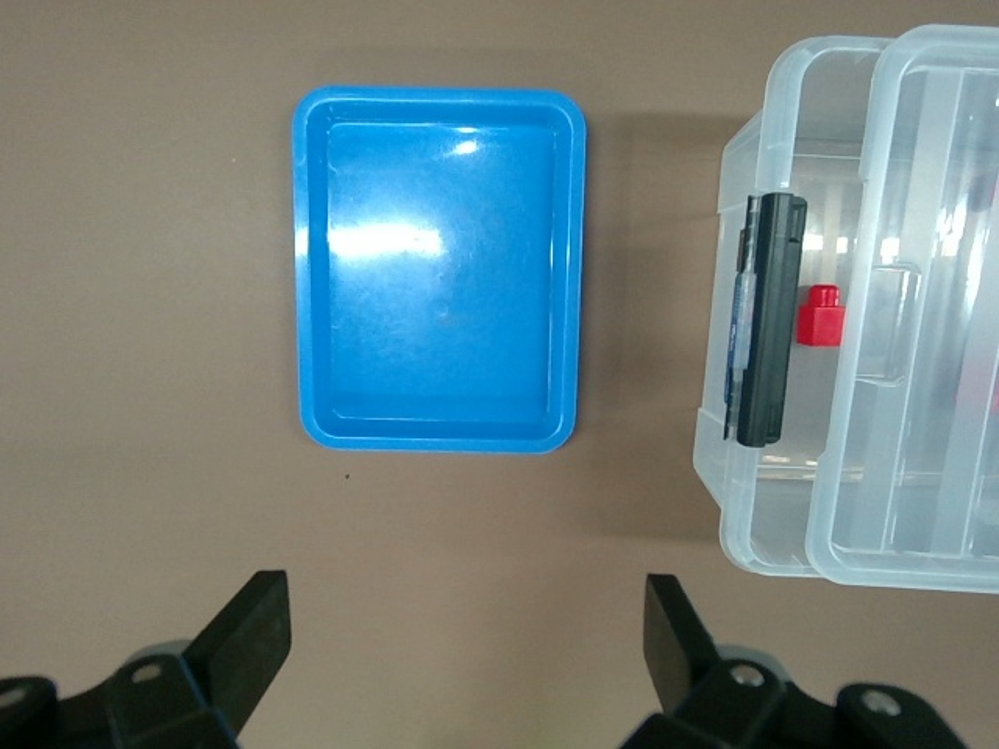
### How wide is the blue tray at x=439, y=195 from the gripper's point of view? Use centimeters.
Just about 26.1 cm.

